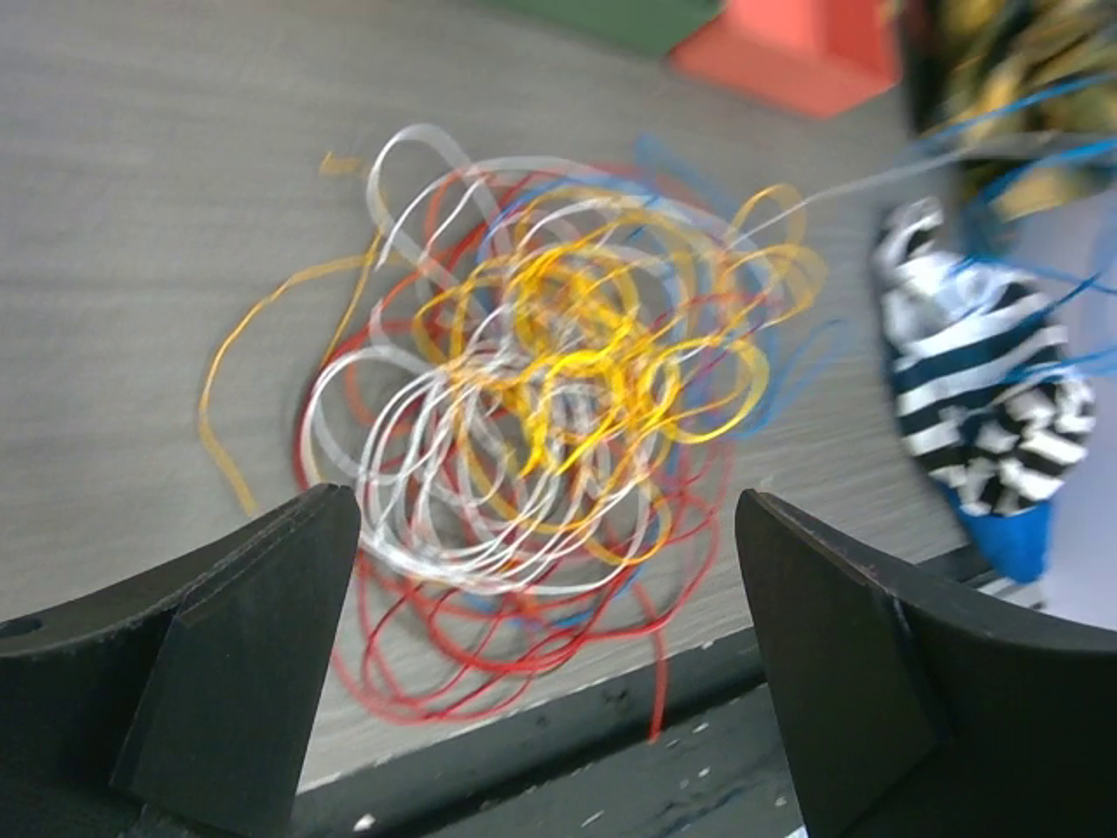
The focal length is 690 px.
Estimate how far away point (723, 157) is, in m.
0.495
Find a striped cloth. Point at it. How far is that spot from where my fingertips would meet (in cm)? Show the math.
Where the fingertips would meet: pixel (544, 506), depth ≈ 14.9 cm
Striped cloth: pixel (995, 423), depth ≈ 53.9 cm
Forward = object depth - fingertip depth = 53.9 - 14.9 = 39.0 cm
Right of the fingertips ≈ 34.9 cm
Down from the fingertips ≈ -1.8 cm
Total distance = sqrt(forward^2 + right^2 + down^2) = sqrt(39.0^2 + 34.9^2 + (-1.8)^2) = 52.4 cm
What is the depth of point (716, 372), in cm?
47.1
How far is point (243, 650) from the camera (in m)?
0.096
